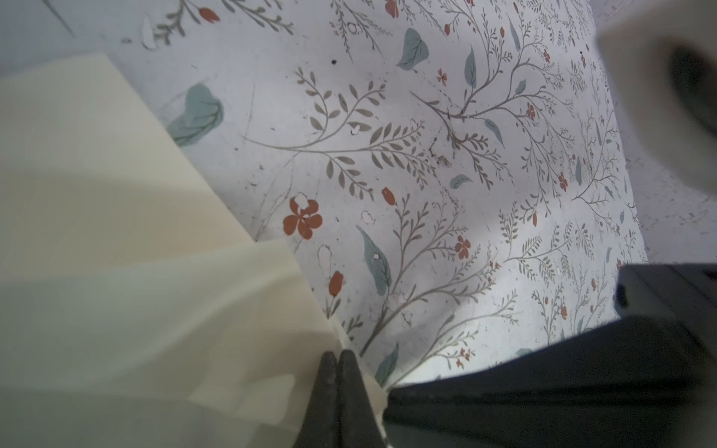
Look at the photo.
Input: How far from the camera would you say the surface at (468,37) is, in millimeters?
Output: about 186 millimeters
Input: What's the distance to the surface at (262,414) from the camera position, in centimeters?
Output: about 8.6 centimeters
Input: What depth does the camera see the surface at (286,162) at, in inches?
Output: about 4.0 inches
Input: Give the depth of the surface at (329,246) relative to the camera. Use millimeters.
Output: about 106 millimeters
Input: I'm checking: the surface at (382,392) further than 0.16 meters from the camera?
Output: no
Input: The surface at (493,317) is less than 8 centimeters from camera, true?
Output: no
